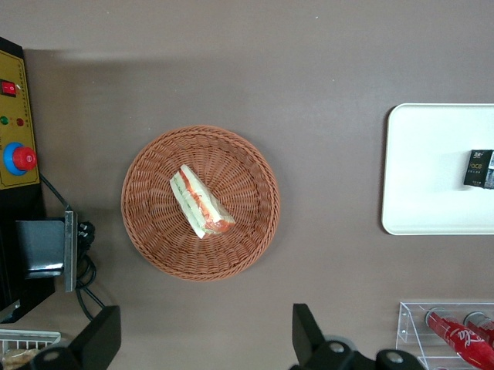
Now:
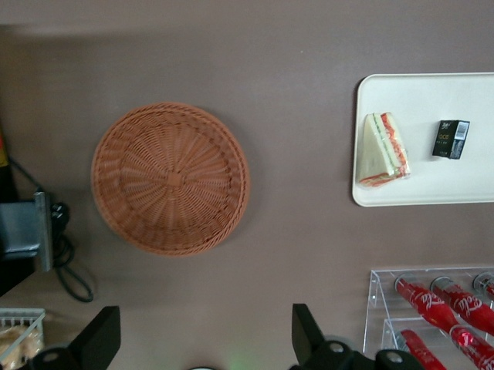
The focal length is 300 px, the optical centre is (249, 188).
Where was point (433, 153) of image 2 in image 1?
[464, 183]
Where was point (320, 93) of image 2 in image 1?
[351, 120]
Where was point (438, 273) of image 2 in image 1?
[471, 308]
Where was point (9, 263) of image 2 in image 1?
[31, 282]
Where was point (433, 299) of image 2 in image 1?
[471, 336]
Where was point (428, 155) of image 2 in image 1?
[460, 184]
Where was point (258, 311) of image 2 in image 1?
[282, 343]
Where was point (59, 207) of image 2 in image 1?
[85, 227]
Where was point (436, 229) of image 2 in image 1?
[469, 261]
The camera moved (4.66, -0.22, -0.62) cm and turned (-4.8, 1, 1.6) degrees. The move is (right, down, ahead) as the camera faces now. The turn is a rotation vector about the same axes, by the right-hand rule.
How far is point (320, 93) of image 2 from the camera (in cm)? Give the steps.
Match in image 1: (351, 120)
Lens distortion: small
Corrected for the turn = (351, 120) rotated by (4.8, -1, -1.6) degrees = (345, 91)
Shift in x = 345 - 320 = 25 px
Pixels from centre = 345 - 249 = 96 px
Depth = (focal length × move right - pixels from centre × move ahead) / shift = (300 × 4.66 - 96 × (-0.62)) / 25 = (1398 - (-59.52)) / 25 = 1457.52 / 25 = 58.3 cm
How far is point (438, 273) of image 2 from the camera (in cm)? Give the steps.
Match in image 1: (471, 308)
Lens distortion: small
Corrected for the turn = (471, 308) rotated by (4.8, -1, -1.6) degrees = (460, 273)
Shift in x = 460 - 438 = 22 px
Pixels from centre = 460 - 249 = 211 px
Depth = (focal length × move right - pixels from centre × move ahead) / shift = (300 × 4.66 - 211 × (-0.62)) / 22 = (1398 - (-130.82)) / 22 = 1528.82 / 22 = 69.5 cm
